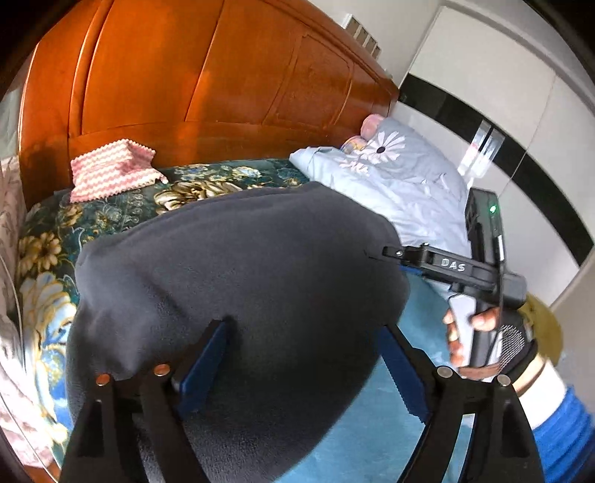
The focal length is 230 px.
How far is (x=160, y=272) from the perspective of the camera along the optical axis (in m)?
0.124

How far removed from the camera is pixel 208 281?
0.447 feet

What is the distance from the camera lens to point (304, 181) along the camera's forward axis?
67.0cm

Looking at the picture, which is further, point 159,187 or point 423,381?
point 159,187

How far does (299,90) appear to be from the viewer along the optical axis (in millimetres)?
596

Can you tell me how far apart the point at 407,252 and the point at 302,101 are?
704mm

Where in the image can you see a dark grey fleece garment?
[242, 268]

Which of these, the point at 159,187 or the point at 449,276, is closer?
the point at 449,276

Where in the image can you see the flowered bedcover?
(48,260)

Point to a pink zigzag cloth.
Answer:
(112, 173)

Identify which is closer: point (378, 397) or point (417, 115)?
point (378, 397)

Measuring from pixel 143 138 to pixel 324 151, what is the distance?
0.550 metres

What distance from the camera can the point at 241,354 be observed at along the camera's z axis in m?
0.114

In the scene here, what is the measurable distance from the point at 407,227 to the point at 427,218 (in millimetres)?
163

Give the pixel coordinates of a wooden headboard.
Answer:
(205, 74)

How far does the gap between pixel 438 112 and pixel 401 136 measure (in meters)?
0.853

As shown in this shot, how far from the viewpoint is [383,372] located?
30.2 centimetres

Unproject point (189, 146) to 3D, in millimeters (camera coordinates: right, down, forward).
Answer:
(-290, -299, 485)

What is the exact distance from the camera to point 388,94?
1.017m

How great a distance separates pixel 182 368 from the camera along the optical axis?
0.223ft

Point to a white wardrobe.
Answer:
[502,112]

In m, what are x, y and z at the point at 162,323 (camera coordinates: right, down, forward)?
(-0.076, 0.034, 0.105)
